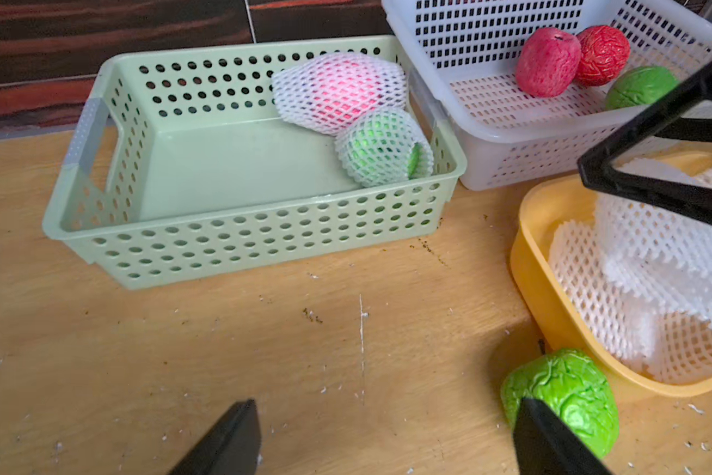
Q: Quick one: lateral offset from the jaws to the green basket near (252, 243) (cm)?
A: Left by 9.9 cm
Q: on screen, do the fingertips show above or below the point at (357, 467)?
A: Above
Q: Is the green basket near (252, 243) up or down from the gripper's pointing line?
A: Down
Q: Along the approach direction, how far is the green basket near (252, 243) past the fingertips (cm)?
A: 18.0 cm
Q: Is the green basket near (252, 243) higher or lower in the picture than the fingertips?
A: Higher
